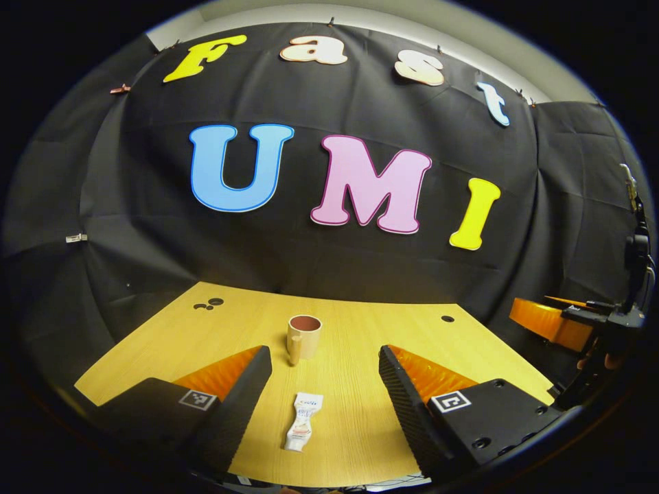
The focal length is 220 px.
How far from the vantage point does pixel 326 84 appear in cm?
54.7

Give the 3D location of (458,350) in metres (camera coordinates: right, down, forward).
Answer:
(0.428, 0.389, 0.561)

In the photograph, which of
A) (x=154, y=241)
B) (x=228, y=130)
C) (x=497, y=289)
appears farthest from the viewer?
(x=497, y=289)

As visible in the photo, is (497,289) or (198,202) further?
(497,289)

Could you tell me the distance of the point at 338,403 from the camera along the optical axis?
35.6 centimetres

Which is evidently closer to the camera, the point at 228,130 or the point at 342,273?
the point at 228,130

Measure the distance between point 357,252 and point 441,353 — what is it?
49.5cm

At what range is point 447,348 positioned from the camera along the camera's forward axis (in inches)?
22.83

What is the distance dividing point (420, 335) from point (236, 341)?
600mm

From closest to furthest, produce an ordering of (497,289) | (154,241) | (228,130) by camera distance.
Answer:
(228,130) < (154,241) < (497,289)

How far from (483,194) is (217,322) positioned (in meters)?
1.125

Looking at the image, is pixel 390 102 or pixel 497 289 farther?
pixel 497 289

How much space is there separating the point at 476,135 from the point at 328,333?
1008 mm

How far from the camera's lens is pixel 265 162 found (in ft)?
2.078

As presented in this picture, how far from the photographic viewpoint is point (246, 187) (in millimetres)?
656

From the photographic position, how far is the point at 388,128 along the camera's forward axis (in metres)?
0.625

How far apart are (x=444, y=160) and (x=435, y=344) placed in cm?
73.0

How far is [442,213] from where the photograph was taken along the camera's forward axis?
740 millimetres

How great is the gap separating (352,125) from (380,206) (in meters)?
0.328

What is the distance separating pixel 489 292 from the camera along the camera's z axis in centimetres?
88.2

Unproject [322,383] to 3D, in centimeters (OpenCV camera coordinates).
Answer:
(-1.4, 35.8, 41.6)

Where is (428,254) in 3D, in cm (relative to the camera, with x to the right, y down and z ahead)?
(38.5, 3.4, 79.7)

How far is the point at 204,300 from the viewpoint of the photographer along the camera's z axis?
2.370 feet
